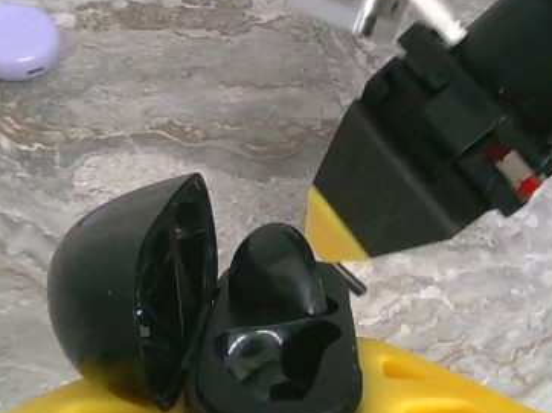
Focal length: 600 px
* **lens-to-socket near 258,355 distance:** 7.8 centimetres
* **the spot at pixel 263,233 distance from viewpoint:** 9.1 centimetres
* **closest between the spot at pixel 415,278 and the spot at pixel 368,409:** The spot at pixel 368,409
* **more distant: the lilac case near 14,41 or the spot at pixel 523,43:** The lilac case near 14,41
* **the spot at pixel 20,128 z distance from camera:** 30.3 centimetres
* **depth at the spot at pixel 133,299:** 6.3 centimetres
